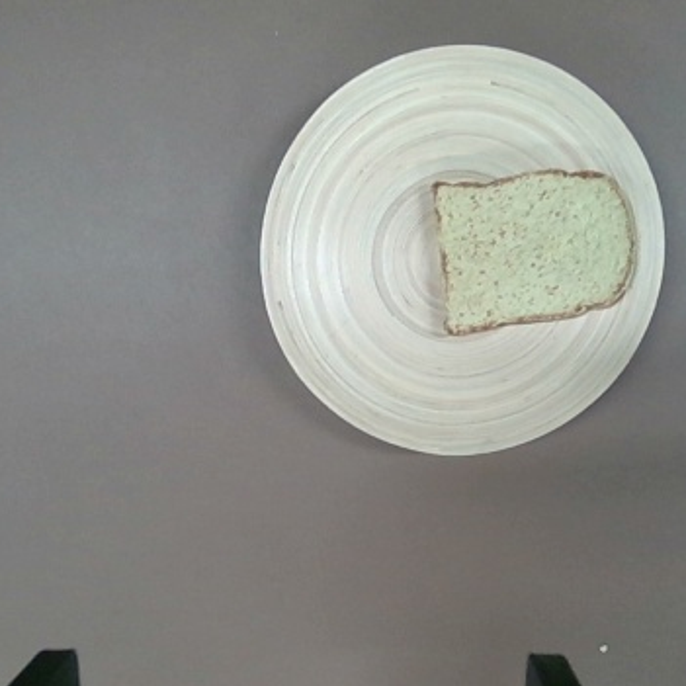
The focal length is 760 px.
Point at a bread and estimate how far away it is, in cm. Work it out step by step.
Pixel: (536, 247)
Opposite edges: (440, 260), (634, 237)
Span in pixels = √((634 − 440)² + (260 − 237)²) = 195 px
Real span ≈ 14.2 cm
Distance = focal length × real span / span in pixels = 760 × 14.2 / 195 = 55.3 cm
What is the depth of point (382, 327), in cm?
60.6
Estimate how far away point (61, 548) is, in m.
0.66
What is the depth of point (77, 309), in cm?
62.5
